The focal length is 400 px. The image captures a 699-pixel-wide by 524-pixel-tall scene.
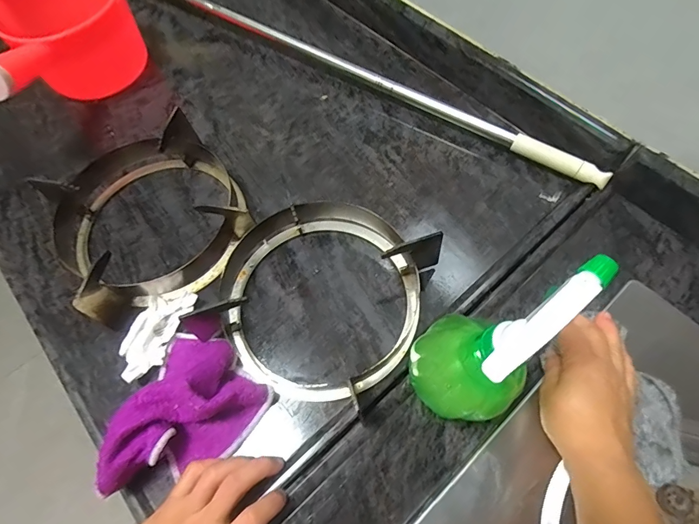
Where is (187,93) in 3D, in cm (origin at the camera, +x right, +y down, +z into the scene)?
(-23.2, -24.0, 57.1)

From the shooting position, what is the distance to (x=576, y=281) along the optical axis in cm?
22.5

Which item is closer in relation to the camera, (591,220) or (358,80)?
(591,220)

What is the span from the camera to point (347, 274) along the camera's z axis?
1.448ft

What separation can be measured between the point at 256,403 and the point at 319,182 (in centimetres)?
26.6

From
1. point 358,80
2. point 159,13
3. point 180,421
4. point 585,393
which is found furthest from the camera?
point 159,13

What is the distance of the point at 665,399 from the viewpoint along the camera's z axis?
1.115ft

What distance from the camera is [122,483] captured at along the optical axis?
33.3cm

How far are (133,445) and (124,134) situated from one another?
0.407 m

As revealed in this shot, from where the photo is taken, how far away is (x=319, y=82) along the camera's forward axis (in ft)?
1.891

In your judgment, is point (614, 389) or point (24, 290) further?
point (24, 290)

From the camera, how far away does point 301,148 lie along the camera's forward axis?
0.524 metres

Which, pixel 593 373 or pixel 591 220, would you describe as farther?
pixel 591 220

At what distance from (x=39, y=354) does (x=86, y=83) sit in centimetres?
105.6

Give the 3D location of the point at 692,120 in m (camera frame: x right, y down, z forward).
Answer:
(0.337, -0.139, 0.394)

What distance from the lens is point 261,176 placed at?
503mm

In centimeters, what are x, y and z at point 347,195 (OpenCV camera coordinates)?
(-0.2, -8.1, 49.1)

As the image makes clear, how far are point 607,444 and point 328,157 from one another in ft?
1.334

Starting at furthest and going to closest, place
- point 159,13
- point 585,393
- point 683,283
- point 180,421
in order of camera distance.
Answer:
point 159,13, point 683,283, point 180,421, point 585,393

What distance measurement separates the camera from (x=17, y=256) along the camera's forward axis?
46.7 centimetres

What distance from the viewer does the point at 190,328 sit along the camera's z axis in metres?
0.421

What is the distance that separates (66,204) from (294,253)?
10.59 inches

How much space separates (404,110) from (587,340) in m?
0.359
